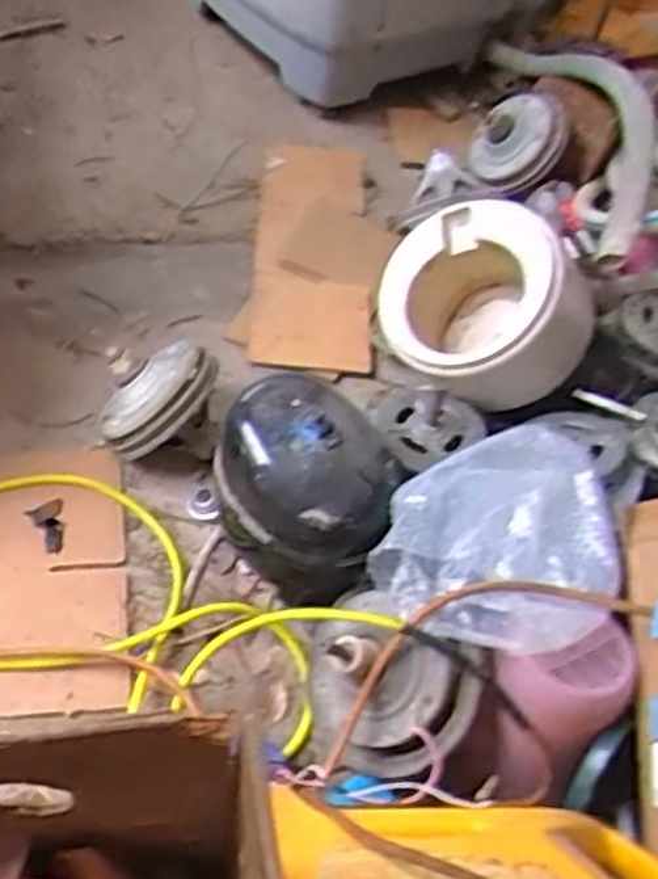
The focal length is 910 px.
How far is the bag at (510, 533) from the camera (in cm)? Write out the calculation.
Edges: (366, 567), (622, 566)
Real size: about 22.1 cm
Size in pixels = sqrt((622 - 366)^2 + (567 - 566)^2) = 256 px
Depth = focal length * real size / size in pixels = 910 * 22.1 / 256 = 78.6 cm
